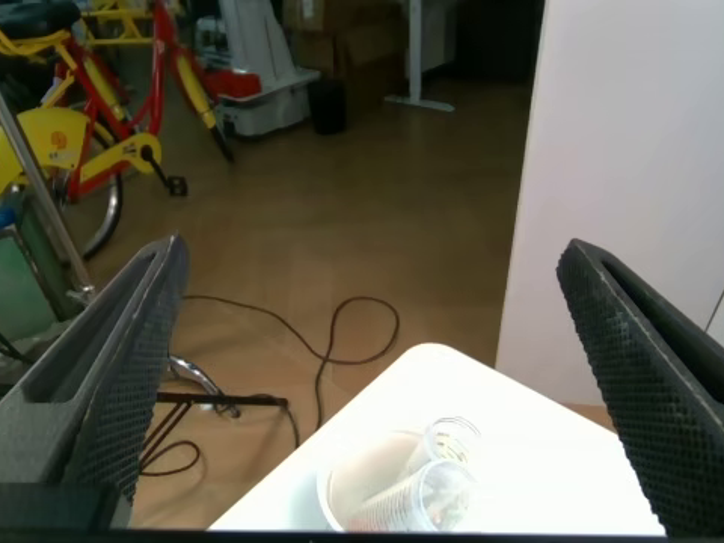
- nearer to lens (the spot at pixel (x=367, y=61) / the spot at pixel (x=300, y=199)): spot at pixel (x=300, y=199)
- nearer to lens (the spot at pixel (x=156, y=153) / the spot at pixel (x=382, y=110)): spot at pixel (x=156, y=153)
- nearer to lens (the spot at pixel (x=694, y=162) / the spot at pixel (x=319, y=234)): spot at pixel (x=694, y=162)
